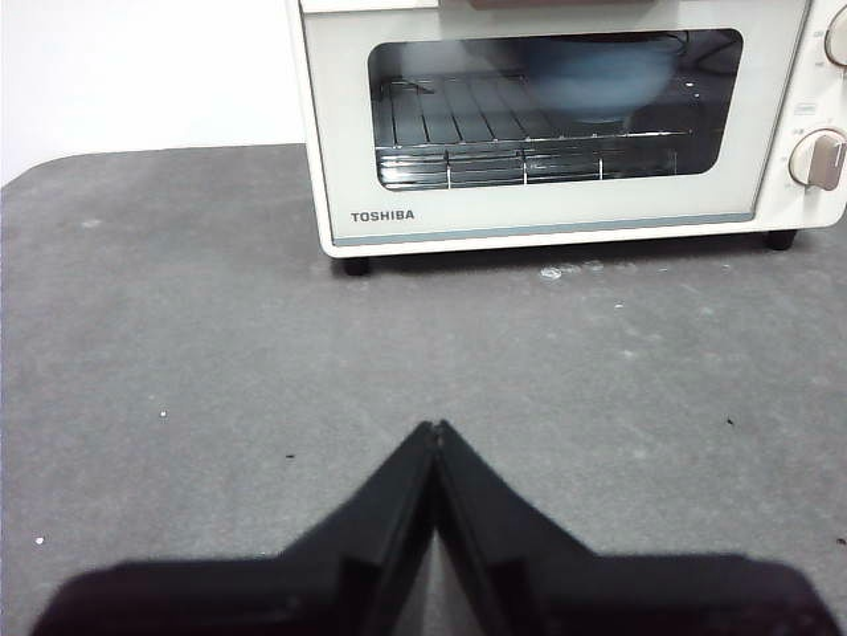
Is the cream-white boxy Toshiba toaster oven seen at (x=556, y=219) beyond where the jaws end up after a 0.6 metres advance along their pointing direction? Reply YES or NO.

NO.

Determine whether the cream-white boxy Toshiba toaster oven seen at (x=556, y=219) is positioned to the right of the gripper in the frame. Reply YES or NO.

YES.

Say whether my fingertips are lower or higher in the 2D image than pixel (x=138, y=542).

Higher.

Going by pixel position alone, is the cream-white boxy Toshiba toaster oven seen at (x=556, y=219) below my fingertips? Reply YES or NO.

NO.

